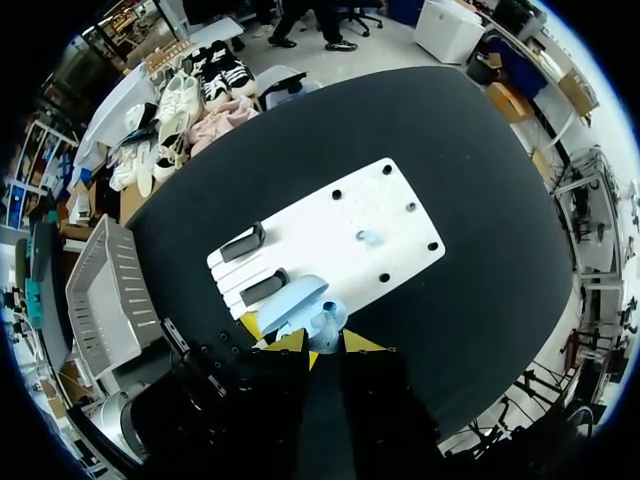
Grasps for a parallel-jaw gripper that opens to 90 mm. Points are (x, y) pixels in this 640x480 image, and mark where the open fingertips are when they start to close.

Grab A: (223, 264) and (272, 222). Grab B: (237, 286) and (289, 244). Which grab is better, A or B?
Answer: A

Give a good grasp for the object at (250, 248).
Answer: [[241, 232], [255, 260]]

